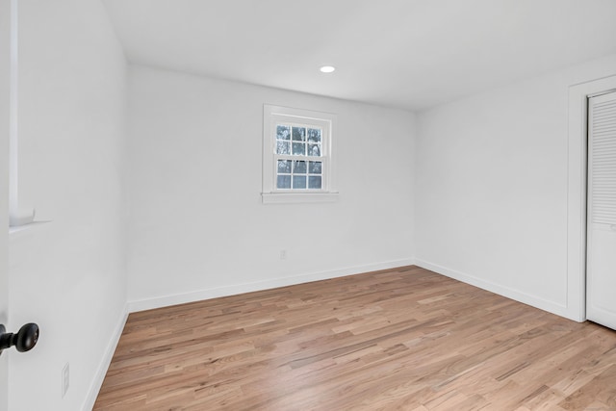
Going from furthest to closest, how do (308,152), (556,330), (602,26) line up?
(308,152) > (556,330) > (602,26)

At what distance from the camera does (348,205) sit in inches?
165

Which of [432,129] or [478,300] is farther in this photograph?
[432,129]

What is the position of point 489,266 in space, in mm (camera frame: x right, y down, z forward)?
(2224, 743, 3650)

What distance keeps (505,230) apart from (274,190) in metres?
2.76

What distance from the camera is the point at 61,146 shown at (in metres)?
1.27

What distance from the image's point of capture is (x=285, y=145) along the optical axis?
379cm

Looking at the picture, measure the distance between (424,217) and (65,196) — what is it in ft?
14.2

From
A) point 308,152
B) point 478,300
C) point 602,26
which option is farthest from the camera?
point 308,152

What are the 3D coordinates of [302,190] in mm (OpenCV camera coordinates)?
(-69, -201, 3879)

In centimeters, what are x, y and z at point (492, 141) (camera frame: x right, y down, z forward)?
(221, -76, 357)

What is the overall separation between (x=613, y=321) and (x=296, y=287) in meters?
3.05

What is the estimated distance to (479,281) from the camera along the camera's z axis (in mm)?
3742

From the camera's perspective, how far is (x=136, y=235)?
300cm

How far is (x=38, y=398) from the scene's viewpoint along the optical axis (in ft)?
3.52

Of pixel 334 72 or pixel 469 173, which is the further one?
pixel 469 173

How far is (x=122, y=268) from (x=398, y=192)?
371 centimetres

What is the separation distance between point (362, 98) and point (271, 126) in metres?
1.31

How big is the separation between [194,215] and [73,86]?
6.44 ft

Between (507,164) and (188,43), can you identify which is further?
(507,164)

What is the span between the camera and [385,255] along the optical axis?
4547mm

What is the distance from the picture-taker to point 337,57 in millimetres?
2707

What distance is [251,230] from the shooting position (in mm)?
3553
